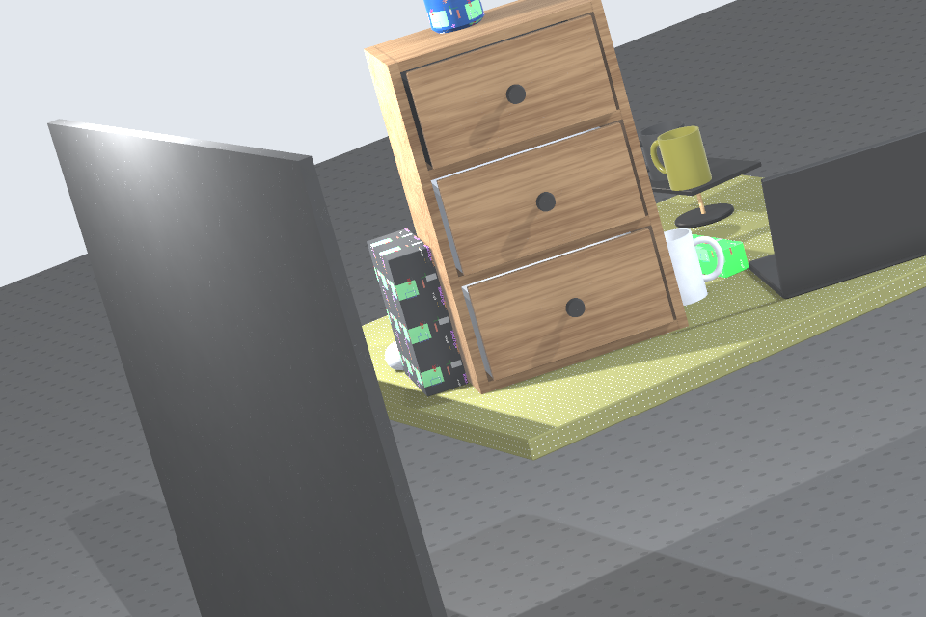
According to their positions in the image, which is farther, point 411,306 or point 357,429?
point 411,306

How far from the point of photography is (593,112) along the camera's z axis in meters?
5.006

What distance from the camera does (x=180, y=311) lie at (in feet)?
16.876

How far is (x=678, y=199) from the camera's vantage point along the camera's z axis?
5.832 m

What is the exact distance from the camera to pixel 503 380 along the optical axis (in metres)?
5.068

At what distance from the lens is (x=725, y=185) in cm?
583.2

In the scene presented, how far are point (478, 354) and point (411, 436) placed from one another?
2258 millimetres

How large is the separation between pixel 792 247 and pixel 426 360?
21.32 inches

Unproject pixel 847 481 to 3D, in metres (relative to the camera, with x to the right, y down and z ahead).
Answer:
(0.674, 0.303, 6.307)

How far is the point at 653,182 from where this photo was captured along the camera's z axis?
18.575 ft

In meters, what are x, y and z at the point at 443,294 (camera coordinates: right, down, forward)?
(-0.028, -0.020, 5.118)

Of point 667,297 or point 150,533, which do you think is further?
point 150,533

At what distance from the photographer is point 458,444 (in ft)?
23.464

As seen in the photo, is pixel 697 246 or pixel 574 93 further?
pixel 697 246

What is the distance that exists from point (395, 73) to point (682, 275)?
1.827 feet

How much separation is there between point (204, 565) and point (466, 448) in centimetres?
171.5

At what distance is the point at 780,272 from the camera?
5.076 m

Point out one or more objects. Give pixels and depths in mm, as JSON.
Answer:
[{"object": "laptop", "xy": [845, 216], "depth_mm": 5053}, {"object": "mug", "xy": [682, 158], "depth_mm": 5546}]
